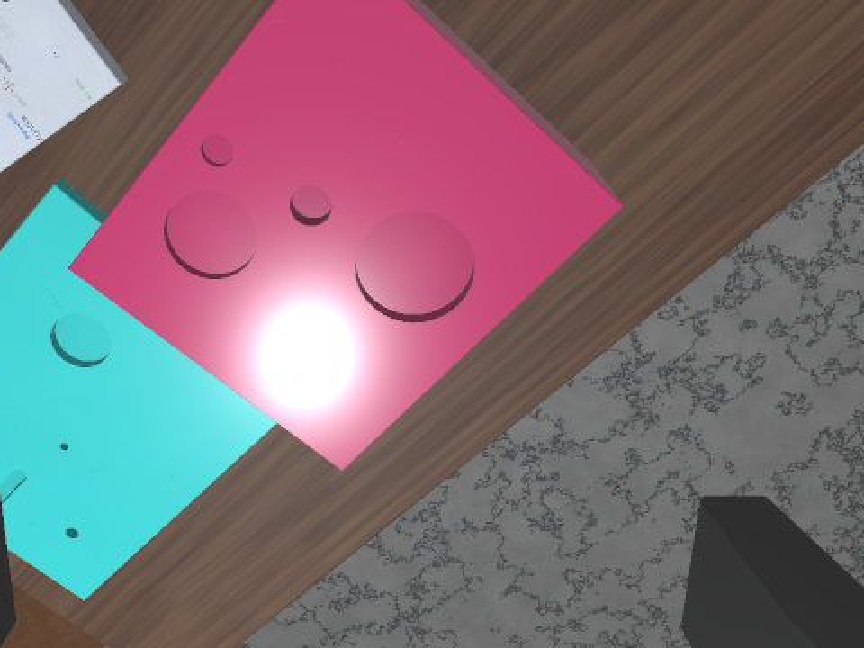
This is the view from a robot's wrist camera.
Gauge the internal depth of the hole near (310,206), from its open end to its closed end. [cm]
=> 1
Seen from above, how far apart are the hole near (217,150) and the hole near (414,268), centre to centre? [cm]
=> 9
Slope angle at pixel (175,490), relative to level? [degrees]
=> 0
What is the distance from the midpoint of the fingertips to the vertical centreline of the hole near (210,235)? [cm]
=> 8
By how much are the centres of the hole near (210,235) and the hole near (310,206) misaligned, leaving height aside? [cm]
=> 4
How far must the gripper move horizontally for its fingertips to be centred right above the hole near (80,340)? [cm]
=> 19
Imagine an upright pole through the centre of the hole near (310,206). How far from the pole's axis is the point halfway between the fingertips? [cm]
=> 4
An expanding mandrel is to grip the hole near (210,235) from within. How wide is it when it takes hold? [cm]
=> 4
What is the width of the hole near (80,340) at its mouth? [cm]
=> 3
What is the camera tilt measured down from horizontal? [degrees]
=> 64
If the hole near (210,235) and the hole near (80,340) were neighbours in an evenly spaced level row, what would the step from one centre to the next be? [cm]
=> 11
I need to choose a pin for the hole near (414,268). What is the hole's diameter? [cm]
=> 5
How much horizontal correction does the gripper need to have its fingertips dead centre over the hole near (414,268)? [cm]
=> 5
